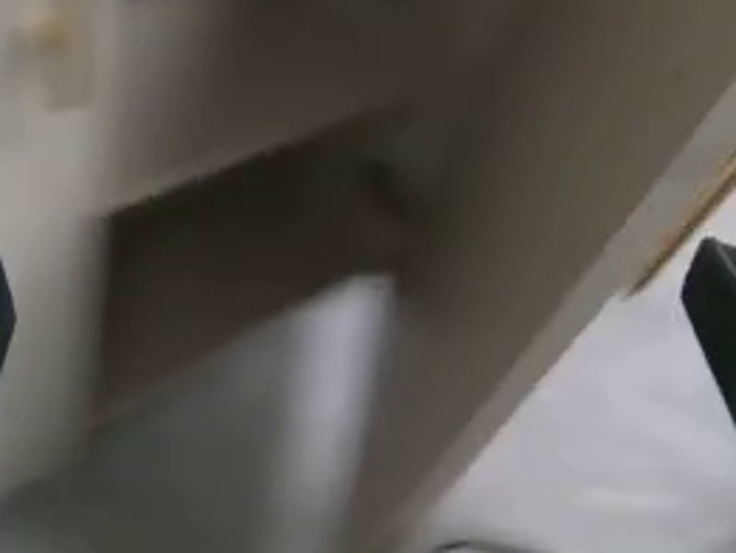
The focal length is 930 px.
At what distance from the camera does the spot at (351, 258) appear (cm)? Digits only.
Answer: 95.0
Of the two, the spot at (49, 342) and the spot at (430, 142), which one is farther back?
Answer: spot at (430, 142)
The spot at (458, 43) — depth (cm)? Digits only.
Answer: 74.1
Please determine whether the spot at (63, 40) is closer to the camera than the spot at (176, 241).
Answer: yes
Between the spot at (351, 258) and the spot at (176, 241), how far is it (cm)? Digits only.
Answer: 18.5
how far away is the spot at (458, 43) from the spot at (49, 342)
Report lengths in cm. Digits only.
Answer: 39.0
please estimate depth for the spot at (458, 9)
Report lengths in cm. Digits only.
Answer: 73.0
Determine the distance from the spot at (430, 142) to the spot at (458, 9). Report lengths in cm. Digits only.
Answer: 12.2
